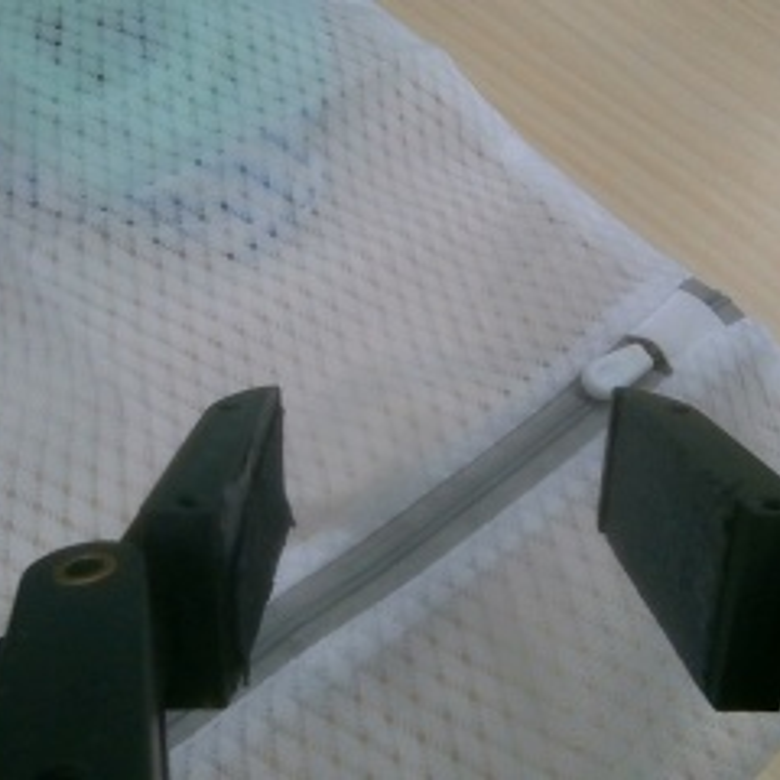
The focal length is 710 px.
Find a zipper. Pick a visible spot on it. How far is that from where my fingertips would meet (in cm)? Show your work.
Where the fingertips would meet: pixel (434, 430), depth ≈ 11.2 cm
Zipper: pixel (388, 560), depth ≈ 16.1 cm
Forward = object depth - fingertip depth = 16.1 - 11.2 = 4.9 cm
Right of the fingertips ≈ -0.7 cm
Down from the fingertips ≈ 3.2 cm
Straight-line distance = √(forward² + right² + down²) = √(4.9² + (-0.7)² + 3.2²) = 5.9 cm
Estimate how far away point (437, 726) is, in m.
0.148
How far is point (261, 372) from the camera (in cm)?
18.3
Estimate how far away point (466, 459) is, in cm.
17.4
